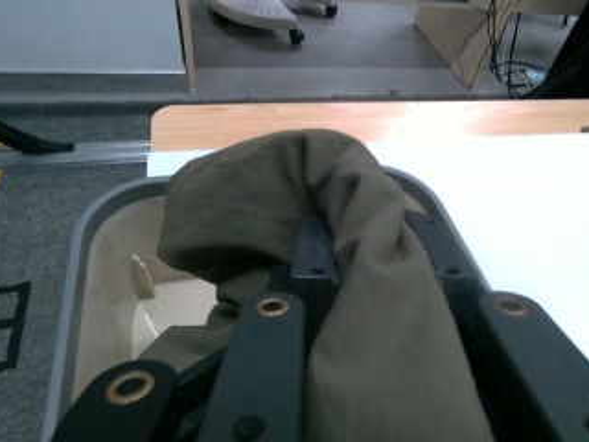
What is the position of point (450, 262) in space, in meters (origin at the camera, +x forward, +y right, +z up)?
(0.083, 0.033, -0.009)

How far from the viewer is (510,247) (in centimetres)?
33.3

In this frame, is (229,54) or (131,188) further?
(229,54)

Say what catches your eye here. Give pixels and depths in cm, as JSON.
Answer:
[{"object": "bin", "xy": [91, 249], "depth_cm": 19.4}, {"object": "cloth", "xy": [370, 244], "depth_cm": 8.2}]

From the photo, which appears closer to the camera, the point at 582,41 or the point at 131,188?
the point at 131,188

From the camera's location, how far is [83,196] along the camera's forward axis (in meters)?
1.10

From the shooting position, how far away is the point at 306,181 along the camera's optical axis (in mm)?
112

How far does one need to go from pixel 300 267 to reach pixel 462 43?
1862 millimetres

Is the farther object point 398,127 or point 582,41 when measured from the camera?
point 582,41

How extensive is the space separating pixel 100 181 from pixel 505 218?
1068 millimetres

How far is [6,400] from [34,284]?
24.8 centimetres

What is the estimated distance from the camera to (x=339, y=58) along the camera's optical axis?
1700 millimetres

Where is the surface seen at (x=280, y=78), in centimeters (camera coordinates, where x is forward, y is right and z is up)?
(155.5, -5.0, 55.3)

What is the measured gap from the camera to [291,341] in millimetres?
64

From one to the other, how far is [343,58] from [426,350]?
5.919 ft

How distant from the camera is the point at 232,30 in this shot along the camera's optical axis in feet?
5.72

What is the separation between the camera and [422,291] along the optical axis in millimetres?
71

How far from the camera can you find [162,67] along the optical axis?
4.455 ft
